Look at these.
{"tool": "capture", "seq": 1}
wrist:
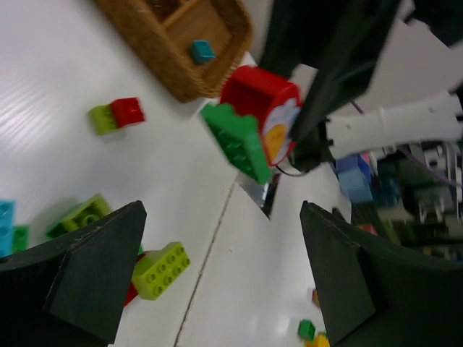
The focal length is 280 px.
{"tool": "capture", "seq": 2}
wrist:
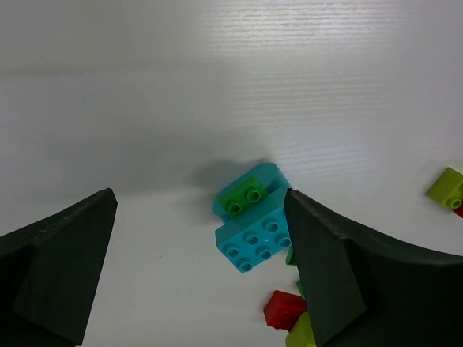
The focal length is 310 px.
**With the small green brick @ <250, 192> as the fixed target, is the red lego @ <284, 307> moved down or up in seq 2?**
up

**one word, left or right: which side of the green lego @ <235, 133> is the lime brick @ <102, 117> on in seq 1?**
left

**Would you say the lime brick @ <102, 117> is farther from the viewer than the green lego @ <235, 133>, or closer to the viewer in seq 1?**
farther

